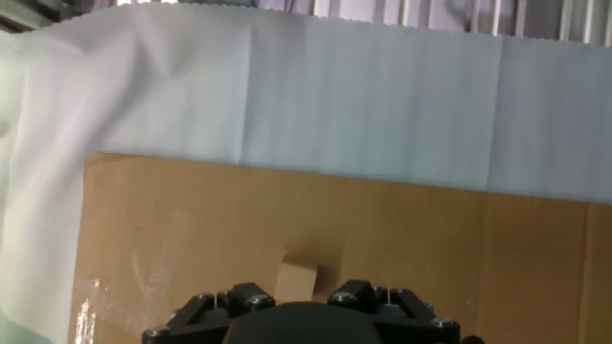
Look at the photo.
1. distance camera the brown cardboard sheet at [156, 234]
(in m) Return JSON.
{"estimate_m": 0.374}
